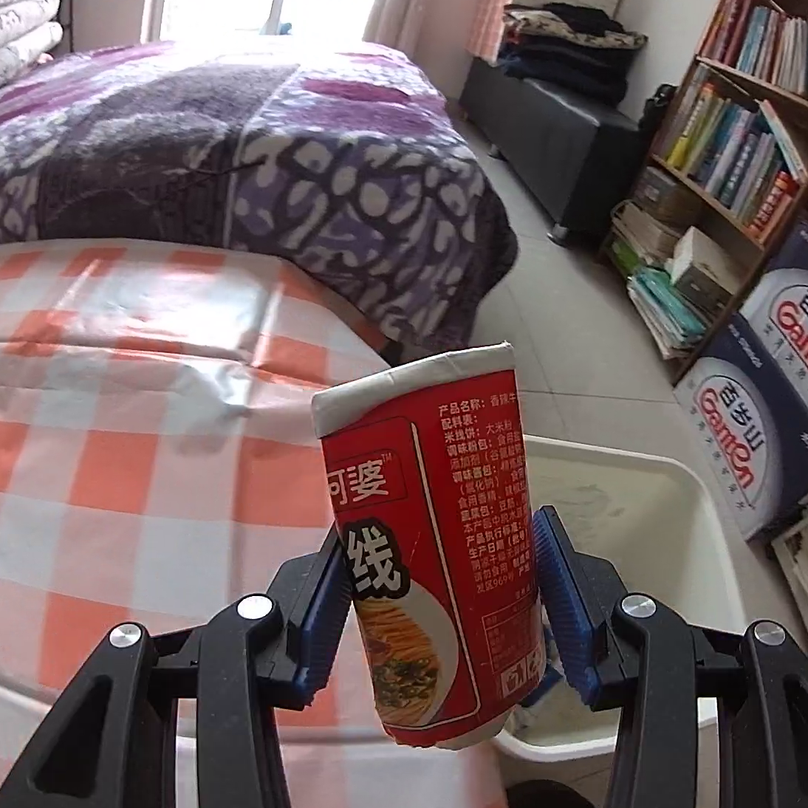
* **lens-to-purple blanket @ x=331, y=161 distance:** 415 mm.
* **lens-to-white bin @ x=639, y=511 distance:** 394 mm.
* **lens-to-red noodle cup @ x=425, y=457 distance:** 93 mm.
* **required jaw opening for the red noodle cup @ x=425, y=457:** 42 mm.
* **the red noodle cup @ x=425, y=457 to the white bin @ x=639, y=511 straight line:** 364 mm.
